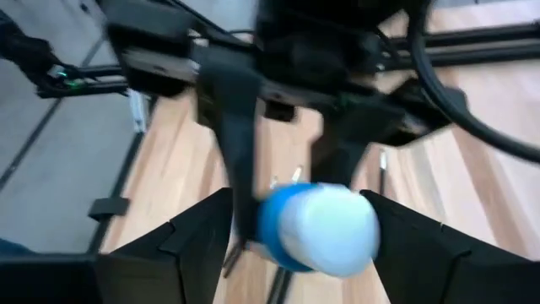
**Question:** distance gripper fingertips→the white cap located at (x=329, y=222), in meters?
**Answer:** 0.029 m

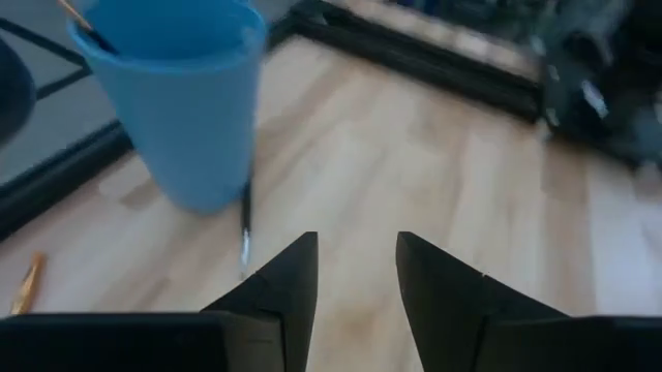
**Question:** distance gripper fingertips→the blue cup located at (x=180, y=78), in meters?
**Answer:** 0.101 m

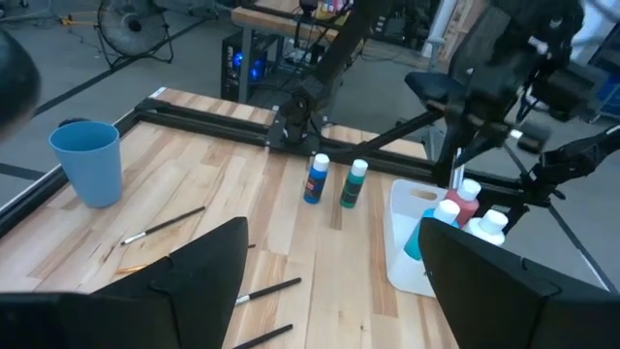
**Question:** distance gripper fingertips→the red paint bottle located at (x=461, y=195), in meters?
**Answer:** 0.405 m

